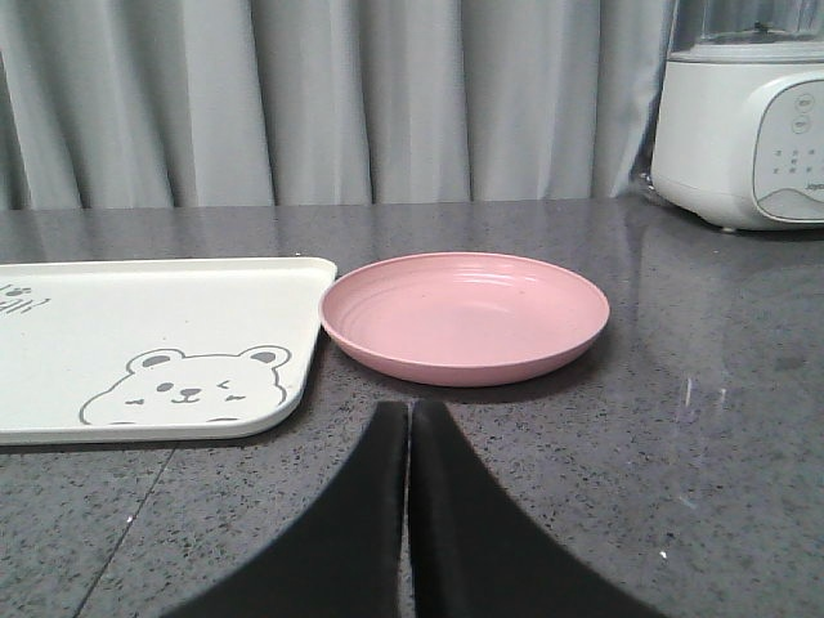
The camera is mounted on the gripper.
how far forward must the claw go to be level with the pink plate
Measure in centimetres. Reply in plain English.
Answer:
Roughly 32.0 cm.
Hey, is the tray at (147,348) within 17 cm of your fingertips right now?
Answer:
No.
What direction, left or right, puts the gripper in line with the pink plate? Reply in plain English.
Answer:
Right, judging by the image.
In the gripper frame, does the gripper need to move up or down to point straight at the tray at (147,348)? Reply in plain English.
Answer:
Shift down.
